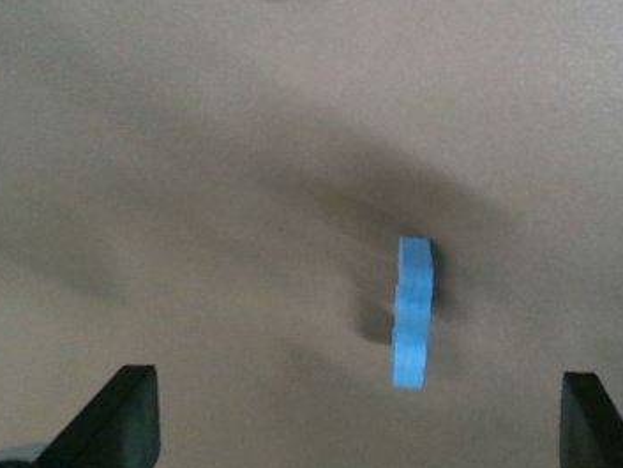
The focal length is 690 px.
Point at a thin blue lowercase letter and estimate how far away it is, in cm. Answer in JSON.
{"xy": [415, 313], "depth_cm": 16.8}
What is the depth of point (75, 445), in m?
0.116
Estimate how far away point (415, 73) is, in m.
0.174
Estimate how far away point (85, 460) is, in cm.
11.6
